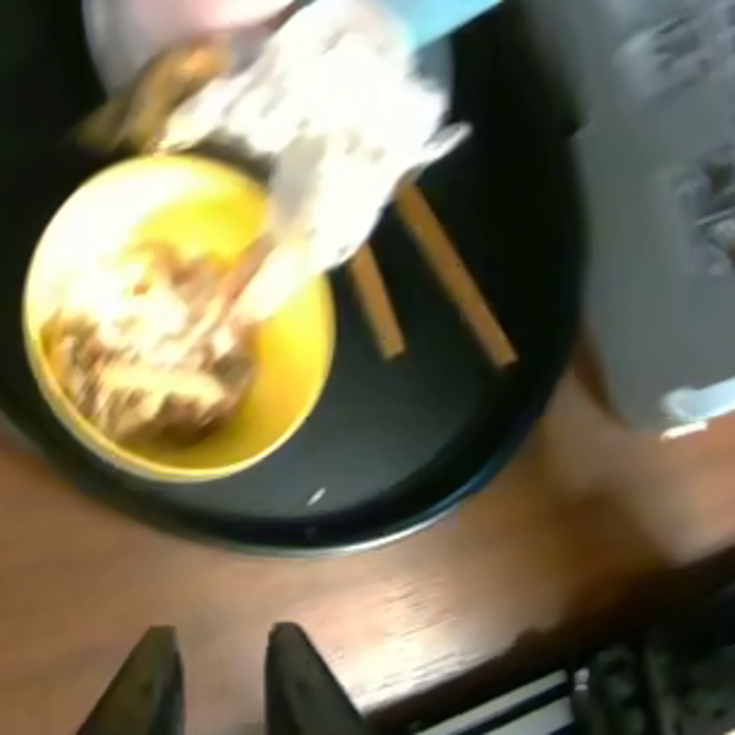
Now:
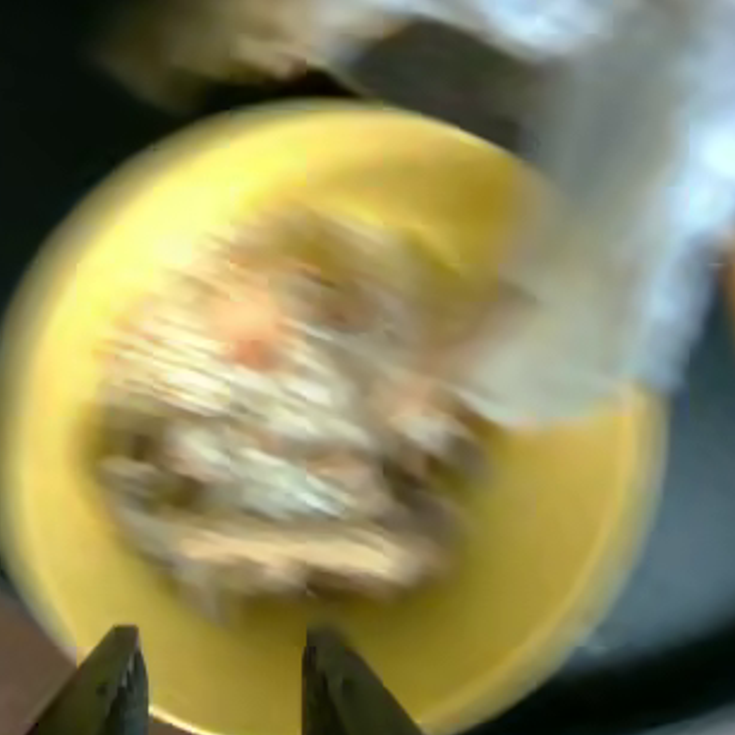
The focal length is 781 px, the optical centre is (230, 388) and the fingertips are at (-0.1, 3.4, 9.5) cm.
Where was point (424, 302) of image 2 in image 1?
[219, 278]
